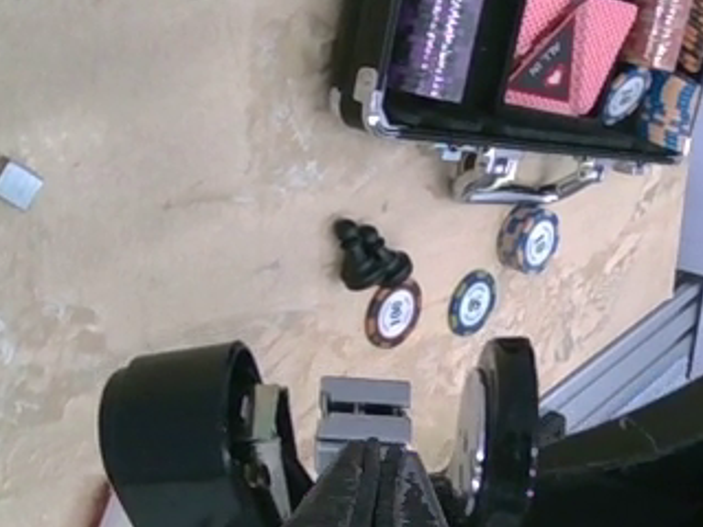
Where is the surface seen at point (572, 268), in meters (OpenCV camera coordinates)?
(0.147, 0.004, 0.616)

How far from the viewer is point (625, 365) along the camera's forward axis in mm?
716

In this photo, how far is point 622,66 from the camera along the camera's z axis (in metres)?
0.537

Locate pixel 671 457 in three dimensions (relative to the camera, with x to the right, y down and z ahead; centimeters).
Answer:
(6.7, 4.1, 19.2)

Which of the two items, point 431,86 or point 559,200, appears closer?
point 431,86

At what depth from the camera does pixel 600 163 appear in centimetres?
53.7

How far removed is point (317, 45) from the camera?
407mm

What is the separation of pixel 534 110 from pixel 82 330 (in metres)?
0.257

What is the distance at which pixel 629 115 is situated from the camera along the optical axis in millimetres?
562

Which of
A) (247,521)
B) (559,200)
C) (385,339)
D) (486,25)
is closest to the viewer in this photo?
(247,521)

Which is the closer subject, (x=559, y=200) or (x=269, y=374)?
(x=269, y=374)

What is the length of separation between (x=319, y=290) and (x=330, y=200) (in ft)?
0.146

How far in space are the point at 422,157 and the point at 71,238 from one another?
19.1 cm

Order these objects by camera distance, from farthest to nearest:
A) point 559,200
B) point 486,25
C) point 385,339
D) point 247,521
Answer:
point 559,200, point 385,339, point 486,25, point 247,521

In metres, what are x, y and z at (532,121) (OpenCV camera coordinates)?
(0.093, -0.072, 0.480)

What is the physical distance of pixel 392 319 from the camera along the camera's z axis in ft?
1.623

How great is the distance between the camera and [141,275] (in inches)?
14.93

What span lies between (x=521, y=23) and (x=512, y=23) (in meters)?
0.010

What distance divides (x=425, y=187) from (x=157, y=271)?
15.8 cm

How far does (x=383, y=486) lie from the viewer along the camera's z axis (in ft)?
0.393

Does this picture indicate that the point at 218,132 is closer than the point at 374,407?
No

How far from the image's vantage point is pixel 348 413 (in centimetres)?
16.1

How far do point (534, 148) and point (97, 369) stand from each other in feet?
0.787
